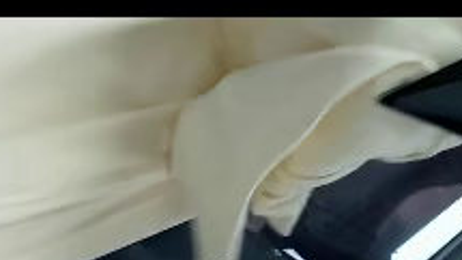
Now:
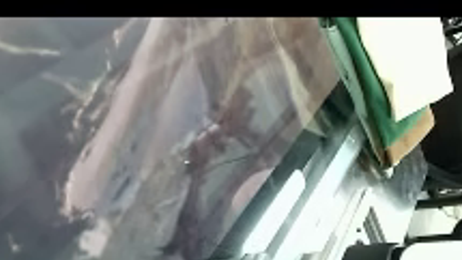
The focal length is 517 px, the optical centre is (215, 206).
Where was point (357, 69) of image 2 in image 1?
out of view
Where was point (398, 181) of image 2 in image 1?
out of view
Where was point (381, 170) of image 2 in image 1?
out of view
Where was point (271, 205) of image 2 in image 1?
[444, 238]
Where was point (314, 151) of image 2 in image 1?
out of view
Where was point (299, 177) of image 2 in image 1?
out of view
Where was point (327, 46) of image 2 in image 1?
out of view
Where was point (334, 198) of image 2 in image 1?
out of view
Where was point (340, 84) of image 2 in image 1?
out of view
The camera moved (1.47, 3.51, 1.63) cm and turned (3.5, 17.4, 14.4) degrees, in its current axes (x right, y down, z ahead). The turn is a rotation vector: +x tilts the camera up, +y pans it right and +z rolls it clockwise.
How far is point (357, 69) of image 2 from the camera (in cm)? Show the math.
Same point in image 1: out of view, so can't triangulate
Depth ≈ 83.9 cm
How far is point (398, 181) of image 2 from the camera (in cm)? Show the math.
Same point in image 1: out of view, so can't triangulate
Depth ≈ 105.1 cm
